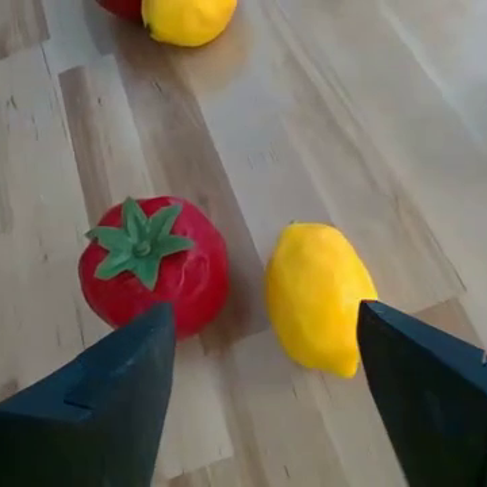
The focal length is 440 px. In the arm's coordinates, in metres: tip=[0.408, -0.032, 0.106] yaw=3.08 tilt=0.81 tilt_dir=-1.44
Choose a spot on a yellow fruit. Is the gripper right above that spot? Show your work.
Yellow fruit: at (319, 296)
Going straight down, the gripper lands at: (302, 378)
Offset right in the image ≈ 0.011 m
Offset up in the image ≈ 0.026 m
Image right, in the arm's axes = (cos(yaw), sin(yaw)) = (cos(3.08), sin(3.08)) = (-0.998, 0.062)
Image up, in the arm's axes = (-sin(yaw), cos(yaw)) = (-0.062, -0.998)
Move = offset right × image right + offset up × image up = 0.011 × (-0.998, 0.062) + 0.026 × (-0.062, -0.998) = (-0.013, -0.025) m
Goal = tip + move = (0.408, -0.032) + (-0.013, -0.025) = (0.395, -0.057) m
Length of the move = √((-0.013)² + (-0.025)²) = 0.028 m
Lined up (within 0.02 m)? 0.028 ≥ 0.02, so no
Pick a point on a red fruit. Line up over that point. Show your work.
Red fruit: at (156, 264)
Going straight down, the gripper lands at: (302, 378)
Offset right in the image ≈ -0.051 m
Offset up in the image ≈ 0.037 m
Image right, in the arm's axes = (cos(yaw), sin(yaw)) = (cos(3.08), sin(3.08)) = (-0.998, 0.062)
Image up, in the arm's axes = (-sin(yaw), cos(yaw)) = (-0.062, -0.998)
Move = offset right × image right + offset up × image up = -0.051 × (-0.998, 0.062) + 0.037 × (-0.062, -0.998) = (0.049, -0.040) m
Goal = tip + move = (0.408, -0.032) + (0.049, -0.040) = (0.457, -0.072) m
Length of the move = √(0.049² + (-0.040)²) = 0.063 m
Lined up already (within 0.02 m)? 0.063 ≥ 0.02, so no
